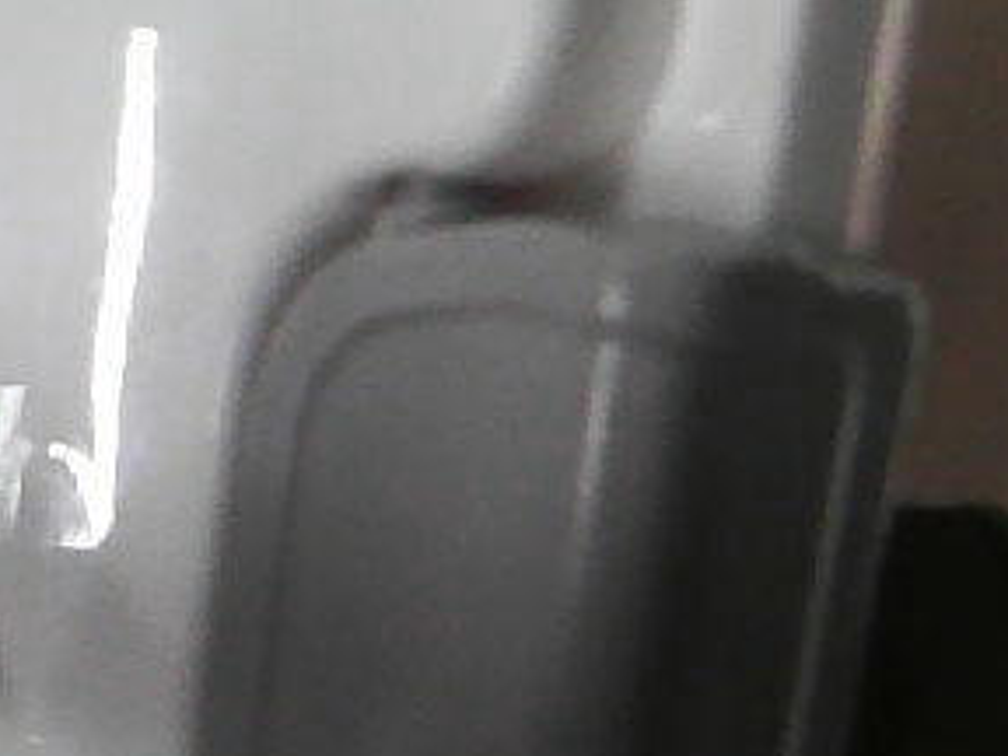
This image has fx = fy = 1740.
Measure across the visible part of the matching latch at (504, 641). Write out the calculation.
Physical span ≈ 3.7 cm
Opposite edges: (210, 598), (851, 693)
Span in the image = sqrt((851 - 210)^2 + (693 - 598)^2) = 648 px
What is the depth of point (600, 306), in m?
0.082
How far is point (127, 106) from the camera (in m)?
0.113
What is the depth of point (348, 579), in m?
0.094
